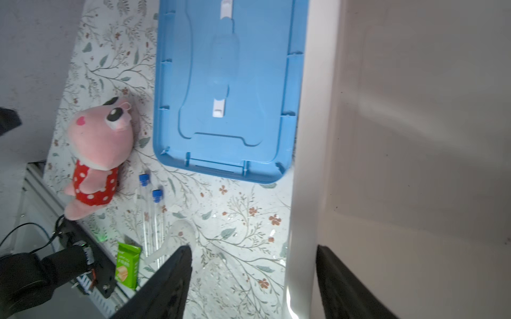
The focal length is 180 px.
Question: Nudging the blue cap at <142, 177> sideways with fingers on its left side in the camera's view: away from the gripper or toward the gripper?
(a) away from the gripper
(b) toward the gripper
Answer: b

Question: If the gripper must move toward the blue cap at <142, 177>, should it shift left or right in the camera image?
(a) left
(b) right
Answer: a

